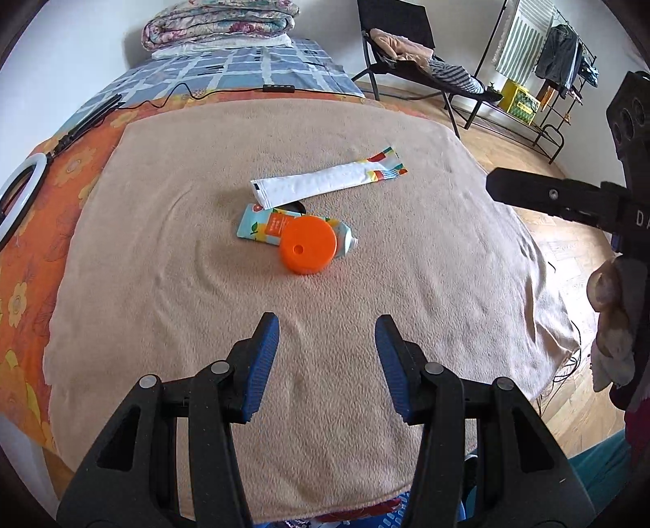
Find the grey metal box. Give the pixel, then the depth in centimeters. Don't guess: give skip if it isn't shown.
skip
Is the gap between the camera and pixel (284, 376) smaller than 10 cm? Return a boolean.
False
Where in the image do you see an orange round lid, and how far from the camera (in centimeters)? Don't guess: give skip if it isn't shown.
(309, 244), 19 cm
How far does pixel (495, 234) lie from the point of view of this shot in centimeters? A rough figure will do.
30 cm.
